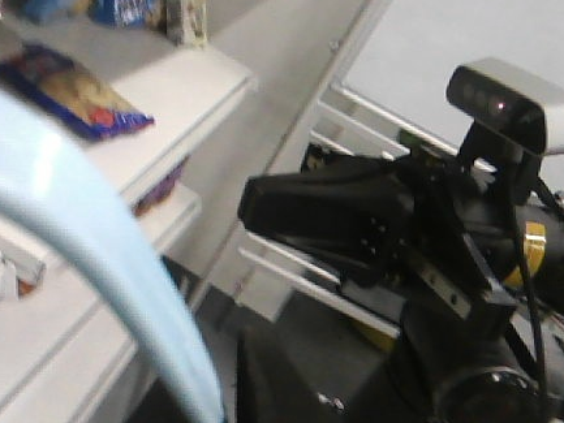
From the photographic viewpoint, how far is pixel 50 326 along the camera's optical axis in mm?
914

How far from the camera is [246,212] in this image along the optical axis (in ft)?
1.049

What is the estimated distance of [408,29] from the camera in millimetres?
1199

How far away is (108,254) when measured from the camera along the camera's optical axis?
0.076 meters

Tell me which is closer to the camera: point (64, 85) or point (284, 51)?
point (64, 85)

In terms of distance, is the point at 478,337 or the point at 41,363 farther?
the point at 41,363

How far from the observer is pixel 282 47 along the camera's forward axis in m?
1.454

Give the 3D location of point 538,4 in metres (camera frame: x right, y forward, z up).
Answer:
(0.440, 1.160, 0.358)

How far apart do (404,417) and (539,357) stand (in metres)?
0.101

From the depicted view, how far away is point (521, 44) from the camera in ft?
3.902

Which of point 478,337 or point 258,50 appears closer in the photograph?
point 478,337

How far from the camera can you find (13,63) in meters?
0.778

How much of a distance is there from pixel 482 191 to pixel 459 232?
4.5 cm

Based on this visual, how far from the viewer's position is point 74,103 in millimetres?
763

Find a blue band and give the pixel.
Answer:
(80, 220)

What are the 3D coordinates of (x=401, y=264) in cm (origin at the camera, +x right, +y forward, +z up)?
(6.1, 33.8, -2.7)

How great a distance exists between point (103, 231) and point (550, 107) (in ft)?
0.931

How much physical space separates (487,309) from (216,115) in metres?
0.812
